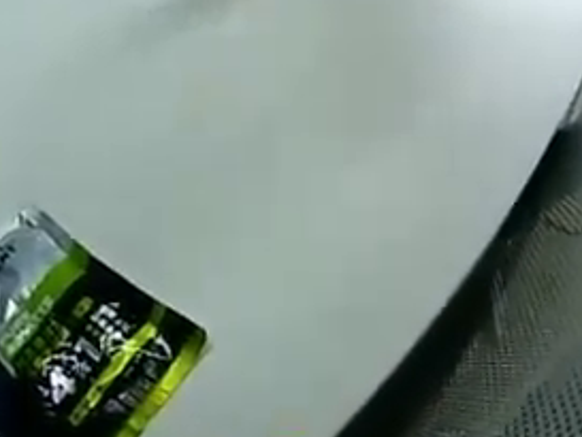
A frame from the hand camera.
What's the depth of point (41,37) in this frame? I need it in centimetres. approximately 37.8 cm
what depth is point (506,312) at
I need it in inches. approximately 7.4 in
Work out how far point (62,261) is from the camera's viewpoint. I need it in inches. approximately 8.5 in
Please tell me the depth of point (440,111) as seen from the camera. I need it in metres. approximately 0.254 m
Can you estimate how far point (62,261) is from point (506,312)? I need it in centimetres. approximately 22.4 cm
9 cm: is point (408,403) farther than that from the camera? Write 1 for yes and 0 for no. 1
